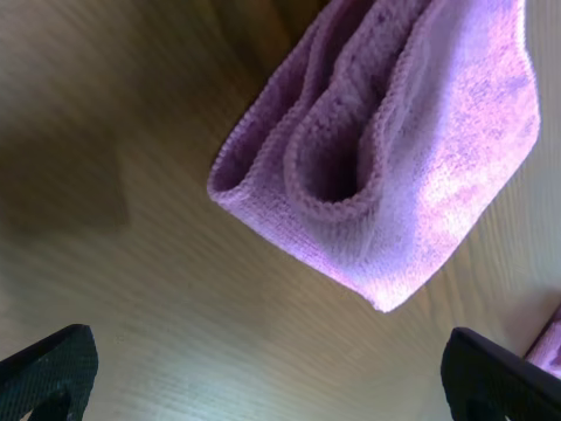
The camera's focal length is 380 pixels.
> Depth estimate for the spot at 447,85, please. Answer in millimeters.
about 138 mm
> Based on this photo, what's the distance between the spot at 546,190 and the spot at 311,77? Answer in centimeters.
about 30.8 cm
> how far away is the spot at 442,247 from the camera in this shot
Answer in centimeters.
about 19.0 cm
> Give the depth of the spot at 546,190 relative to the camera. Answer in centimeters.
about 33.3 cm
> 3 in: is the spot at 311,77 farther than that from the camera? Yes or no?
yes
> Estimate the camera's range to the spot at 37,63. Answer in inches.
about 3.6 in
